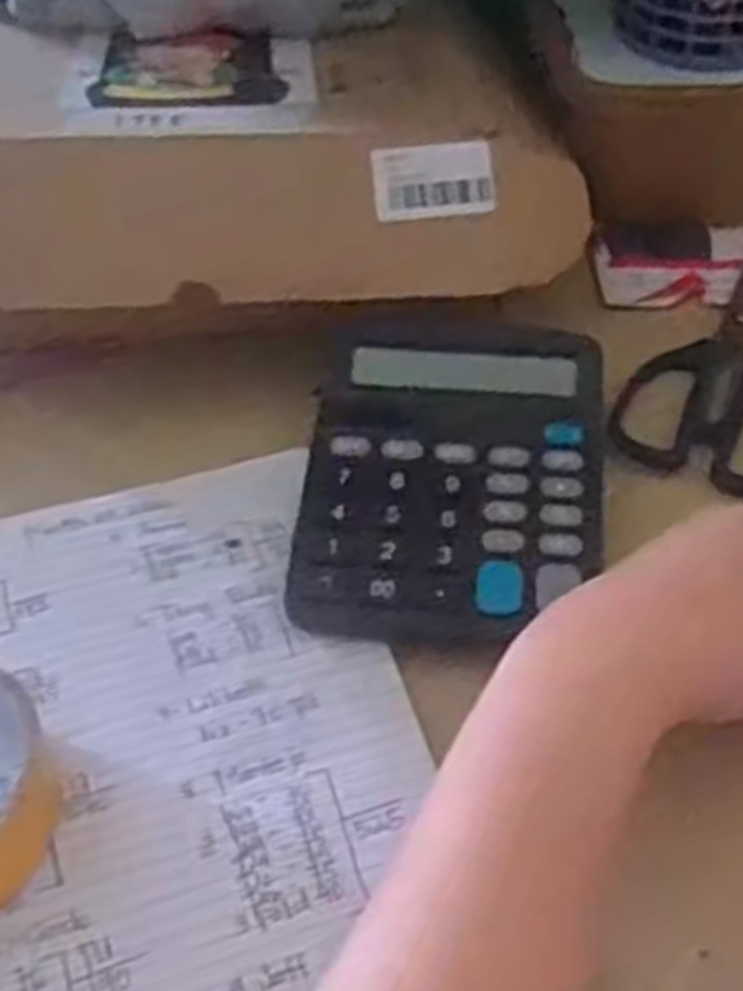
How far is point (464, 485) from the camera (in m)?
0.460
